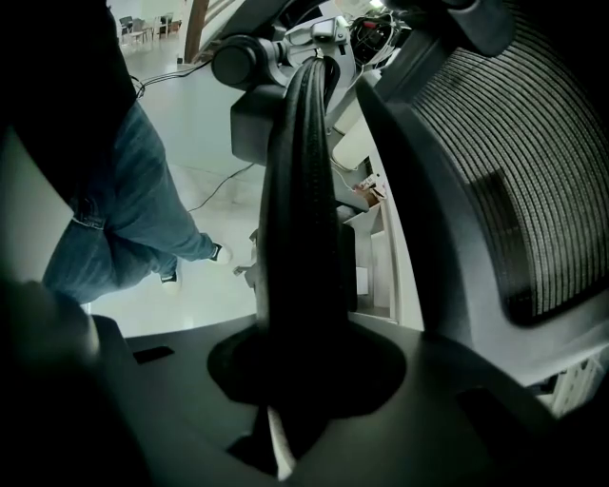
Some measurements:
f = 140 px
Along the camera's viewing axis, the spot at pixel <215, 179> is 793 mm out.
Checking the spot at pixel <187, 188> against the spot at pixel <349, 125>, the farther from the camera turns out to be the spot at pixel <349, 125>.
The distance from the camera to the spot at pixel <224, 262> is 867 mm.
